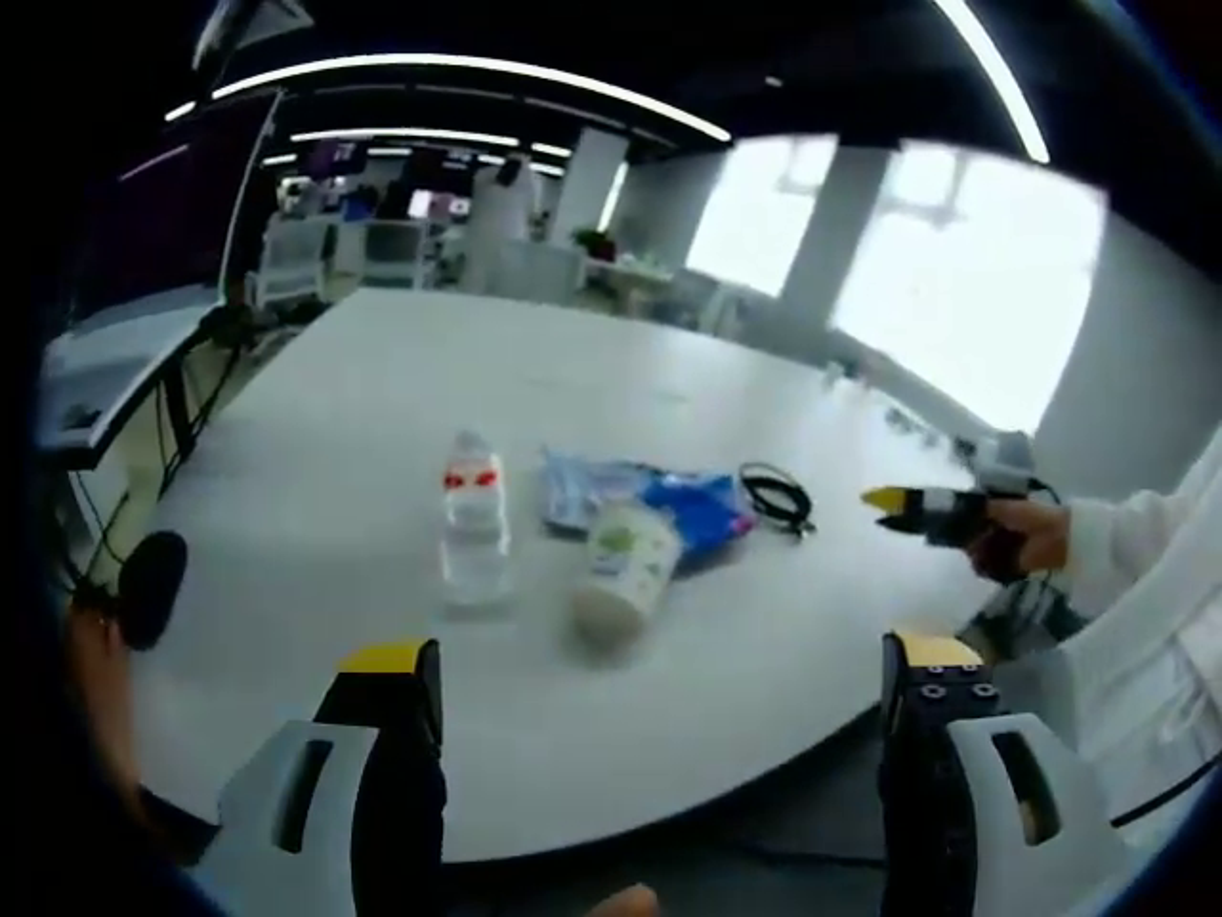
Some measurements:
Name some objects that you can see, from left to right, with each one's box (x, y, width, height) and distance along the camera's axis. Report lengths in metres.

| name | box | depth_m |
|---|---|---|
| office chair | [365, 220, 68, 68] | 1.876 |
| black monitor | [403, 147, 72, 50] | 2.146 |
| white plastic bottle | [441, 432, 71, 176] | 0.257 |
| blue plastic package | [542, 449, 214, 115] | 0.383 |
| green potted plant | [571, 227, 46, 35] | 3.227 |
| black coiled cable | [739, 462, 78, 77] | 0.524 |

